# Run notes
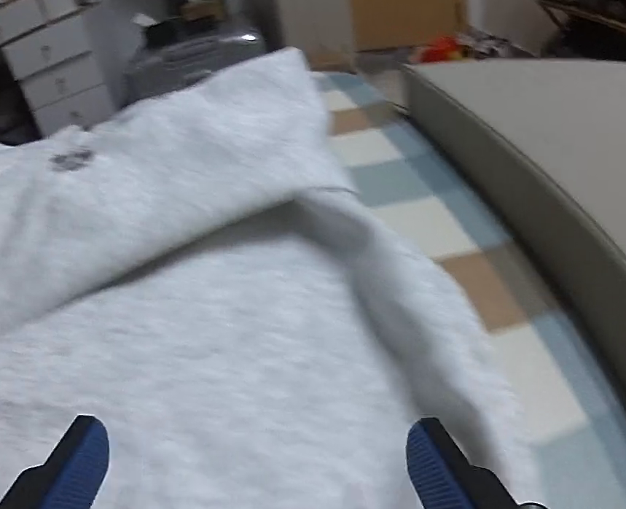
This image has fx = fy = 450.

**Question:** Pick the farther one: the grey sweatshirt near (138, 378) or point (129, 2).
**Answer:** point (129, 2)

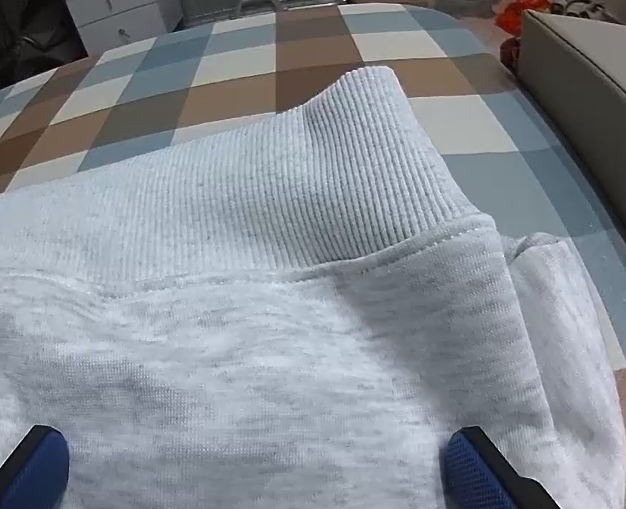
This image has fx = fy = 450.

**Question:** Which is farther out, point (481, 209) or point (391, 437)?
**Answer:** point (481, 209)

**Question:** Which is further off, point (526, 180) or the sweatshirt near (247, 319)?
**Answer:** point (526, 180)

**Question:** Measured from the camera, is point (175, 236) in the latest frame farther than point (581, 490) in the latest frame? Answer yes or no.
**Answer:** yes

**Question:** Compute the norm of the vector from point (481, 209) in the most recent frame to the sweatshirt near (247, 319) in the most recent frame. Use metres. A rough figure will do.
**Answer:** around 0.12 meters

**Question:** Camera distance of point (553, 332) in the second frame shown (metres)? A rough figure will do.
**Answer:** around 0.11 meters

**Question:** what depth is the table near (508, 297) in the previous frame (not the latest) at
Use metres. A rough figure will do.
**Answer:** around 0.25 meters

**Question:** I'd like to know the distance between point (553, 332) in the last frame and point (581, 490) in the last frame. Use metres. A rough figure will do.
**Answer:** around 0.04 meters

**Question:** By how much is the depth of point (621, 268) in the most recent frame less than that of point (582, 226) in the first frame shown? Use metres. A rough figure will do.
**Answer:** 0.06 meters

